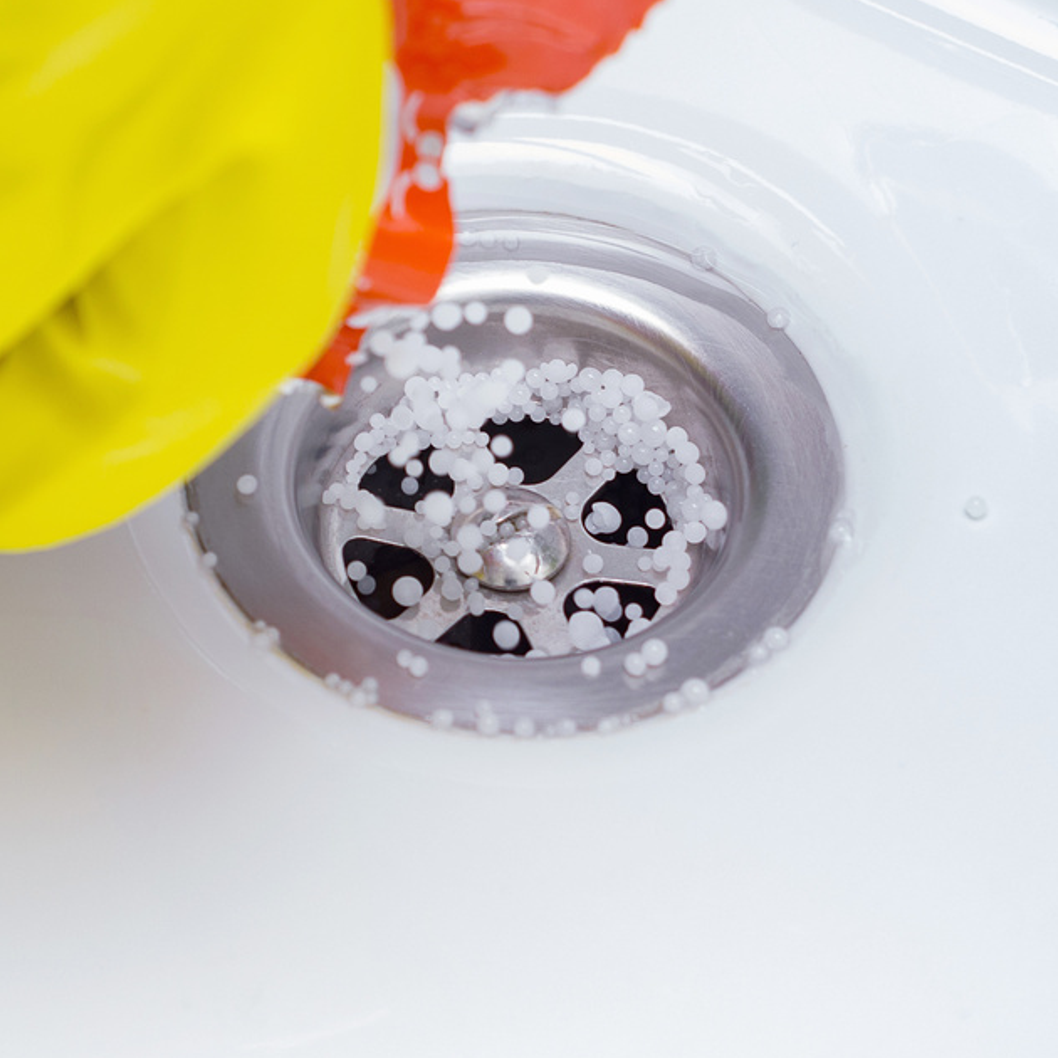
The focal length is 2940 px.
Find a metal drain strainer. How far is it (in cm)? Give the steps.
Pixel: (546, 492)
Opposite edges: (239, 605), (828, 407)
Size in pixels = √((828 - 239)² + (605 - 407)²) = 621 px
True size ≈ 7.3 cm
Depth = focal length × true size / size in pixels = 2940 × 7.3 / 621 = 34.6 cm
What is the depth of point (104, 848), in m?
0.306
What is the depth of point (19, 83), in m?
0.223
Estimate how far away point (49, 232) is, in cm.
23.7
